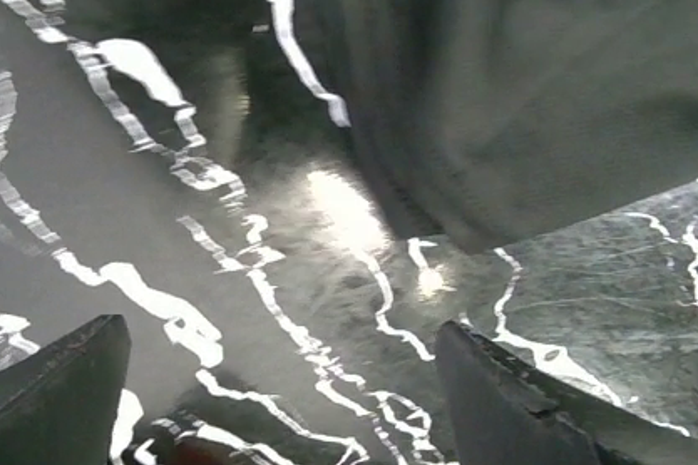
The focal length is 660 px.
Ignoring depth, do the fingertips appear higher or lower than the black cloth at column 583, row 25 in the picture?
lower
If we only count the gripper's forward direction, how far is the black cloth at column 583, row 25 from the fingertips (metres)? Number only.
0.081
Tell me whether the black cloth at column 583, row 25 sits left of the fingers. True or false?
false
